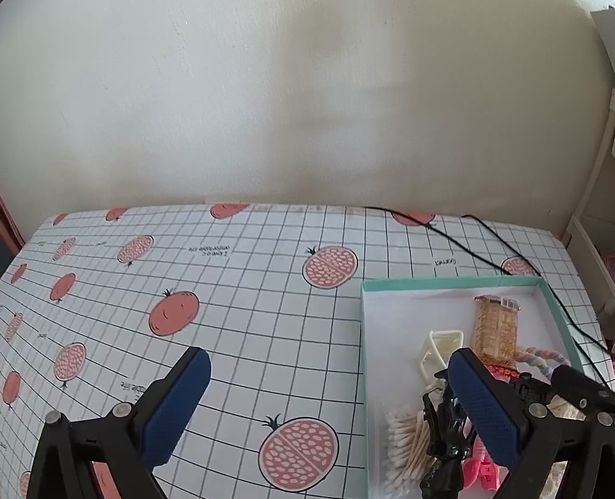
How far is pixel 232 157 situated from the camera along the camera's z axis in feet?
1.610

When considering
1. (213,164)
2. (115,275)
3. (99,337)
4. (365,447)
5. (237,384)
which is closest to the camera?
(365,447)

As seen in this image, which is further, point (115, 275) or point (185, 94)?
point (185, 94)

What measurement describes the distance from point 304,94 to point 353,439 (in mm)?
447

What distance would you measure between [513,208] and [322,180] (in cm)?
36.4

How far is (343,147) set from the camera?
441mm

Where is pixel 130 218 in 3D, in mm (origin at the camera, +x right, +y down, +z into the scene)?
(-358, -69, 488)

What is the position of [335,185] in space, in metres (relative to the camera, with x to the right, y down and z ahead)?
(0.049, -0.114, 0.490)

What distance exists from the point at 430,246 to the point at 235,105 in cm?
37.9

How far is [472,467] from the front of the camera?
133 millimetres

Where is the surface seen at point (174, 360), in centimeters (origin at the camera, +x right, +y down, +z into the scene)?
(-14.4, 11.5, 26.3)

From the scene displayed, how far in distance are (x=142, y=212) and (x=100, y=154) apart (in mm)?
243

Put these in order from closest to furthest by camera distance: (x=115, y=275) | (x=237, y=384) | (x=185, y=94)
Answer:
1. (x=237, y=384)
2. (x=115, y=275)
3. (x=185, y=94)

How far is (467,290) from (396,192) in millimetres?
247

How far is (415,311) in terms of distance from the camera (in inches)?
10.87

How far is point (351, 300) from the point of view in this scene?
0.990 feet

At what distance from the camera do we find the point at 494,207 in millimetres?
435

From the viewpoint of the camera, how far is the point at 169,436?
6.6 centimetres

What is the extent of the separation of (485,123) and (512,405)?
43.9cm

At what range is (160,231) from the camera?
441mm

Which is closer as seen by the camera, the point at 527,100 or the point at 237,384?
the point at 237,384

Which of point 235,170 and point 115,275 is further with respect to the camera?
point 235,170

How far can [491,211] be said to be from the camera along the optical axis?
44.3 cm
